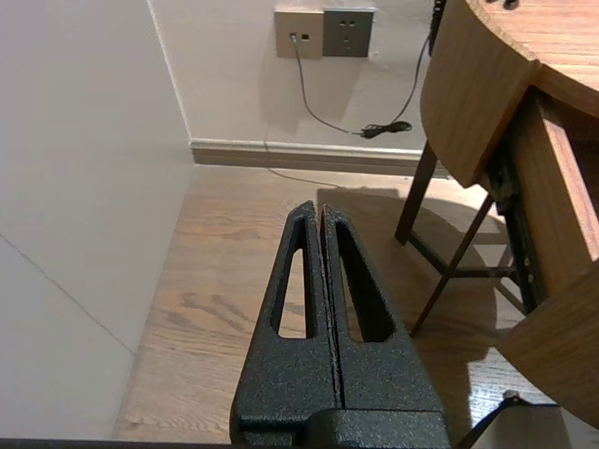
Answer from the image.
**Question:** Let me know the depth of pixel (56, 317). Give it in mm. No need to be exact. Reply in plain English.
**Answer:** I'd estimate 611 mm.

**Question:** camera to pixel (344, 167) distance pls
Give it in mm. No need to be exact. Reply in plain English.
**Answer:** 1156 mm from the camera.

**Question:** Camera-to-pixel (123, 264) range in mm? No need to be exact. Reply in plain English.
**Answer:** Close to 792 mm.

**Question:** pixel (153, 124) further than 1400 mm from cam
**Answer:** No

